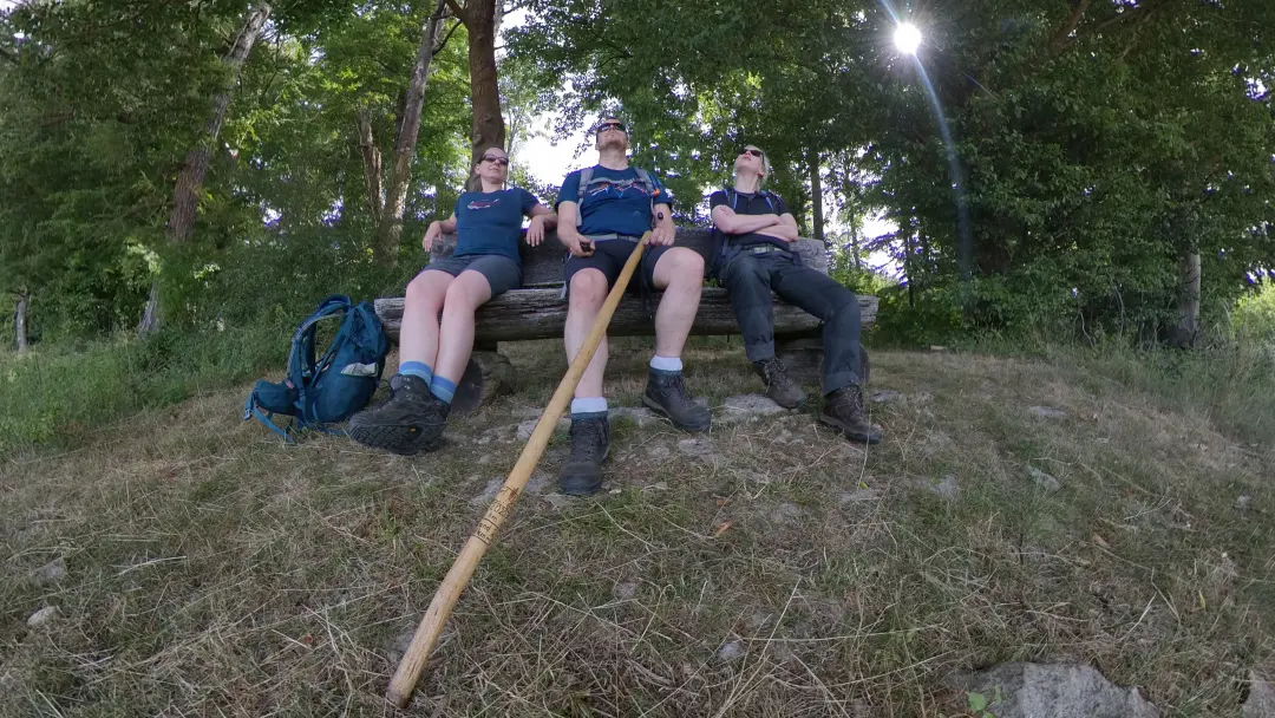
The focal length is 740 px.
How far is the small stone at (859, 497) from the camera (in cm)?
278.3
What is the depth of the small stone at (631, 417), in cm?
351.0
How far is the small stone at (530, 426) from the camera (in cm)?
346.7
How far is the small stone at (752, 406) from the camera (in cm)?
359.6
